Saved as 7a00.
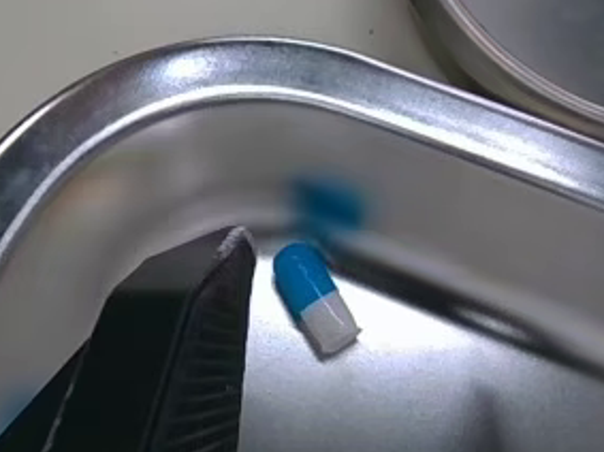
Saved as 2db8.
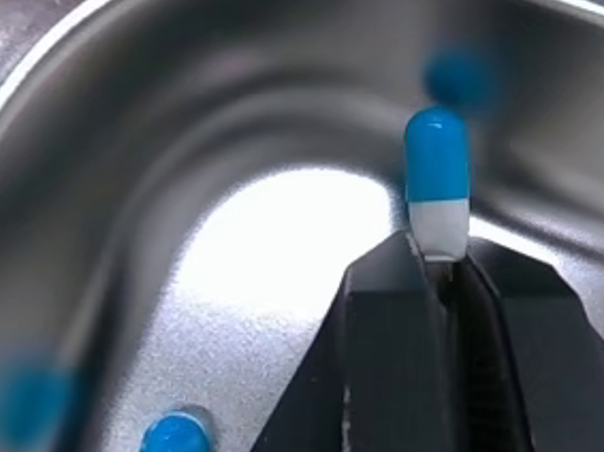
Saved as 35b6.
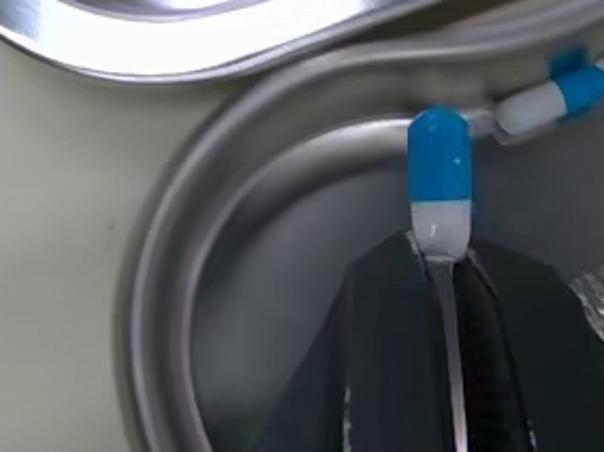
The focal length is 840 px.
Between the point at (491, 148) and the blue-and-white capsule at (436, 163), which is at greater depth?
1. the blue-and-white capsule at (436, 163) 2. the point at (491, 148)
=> 2
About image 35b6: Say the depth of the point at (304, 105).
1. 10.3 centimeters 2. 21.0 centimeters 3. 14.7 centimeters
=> 3
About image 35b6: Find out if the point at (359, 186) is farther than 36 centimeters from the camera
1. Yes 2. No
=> 2
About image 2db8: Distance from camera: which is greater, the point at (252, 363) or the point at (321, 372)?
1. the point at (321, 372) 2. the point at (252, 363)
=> 2
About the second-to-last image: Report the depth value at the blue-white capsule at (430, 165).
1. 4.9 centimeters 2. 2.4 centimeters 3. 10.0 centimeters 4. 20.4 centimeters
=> 3
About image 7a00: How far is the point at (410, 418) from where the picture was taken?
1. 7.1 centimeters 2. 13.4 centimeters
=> 2
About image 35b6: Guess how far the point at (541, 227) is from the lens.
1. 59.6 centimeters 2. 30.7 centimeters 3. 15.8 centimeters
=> 3
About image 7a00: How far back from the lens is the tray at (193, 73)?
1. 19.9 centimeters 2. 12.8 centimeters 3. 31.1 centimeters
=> 2
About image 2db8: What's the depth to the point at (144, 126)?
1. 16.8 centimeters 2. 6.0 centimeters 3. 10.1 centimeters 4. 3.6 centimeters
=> 3
